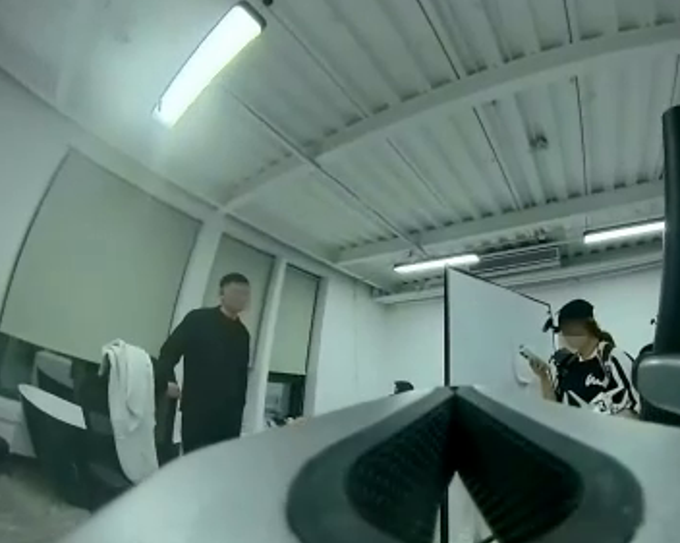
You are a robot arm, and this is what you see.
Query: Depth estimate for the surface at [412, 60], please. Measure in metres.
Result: 1.416 metres
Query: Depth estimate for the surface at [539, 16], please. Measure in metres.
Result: 0.909 metres
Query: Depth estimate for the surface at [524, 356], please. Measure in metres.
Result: 1.361 metres
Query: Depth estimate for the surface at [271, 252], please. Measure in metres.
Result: 3.784 metres
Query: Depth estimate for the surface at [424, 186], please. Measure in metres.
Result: 2.542 metres
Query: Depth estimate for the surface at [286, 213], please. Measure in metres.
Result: 3.473 metres
